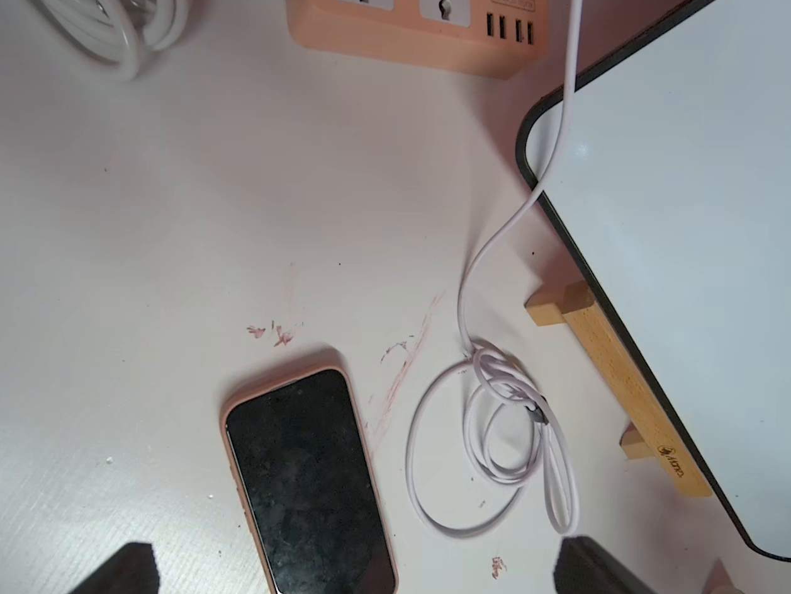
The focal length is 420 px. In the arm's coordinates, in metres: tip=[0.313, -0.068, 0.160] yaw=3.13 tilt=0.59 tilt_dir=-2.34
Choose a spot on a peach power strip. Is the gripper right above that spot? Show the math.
Peach power strip: pixel (412, 15)
Where the gripper would land: (246, 409)
Offset right in the image ≈ 0.087 m
Offset up in the image ≈ 0.195 m
Image right, in the arm's axes = (cos(yaw), sin(yaw)) = (cos(3.13), sin(3.13)) = (-1.000, 0.012)
Image up, in the arm's axes = (-sin(yaw), cos(yaw)) = (-0.012, -1.000)
Move = offset right · image right + offset up · image up = 0.087 · (-1.000, 0.012) + 0.195 · (-0.012, -1.000) = (-0.089, -0.194) m
Target = tip + move = (0.313, -0.068) + (-0.089, -0.194) = (0.224, -0.262) m
Distance to move = √((-0.089)² + (-0.194)²) = 0.213 m
Lined up (within 0.02 m)? 0.213 ≥ 0.02, so no
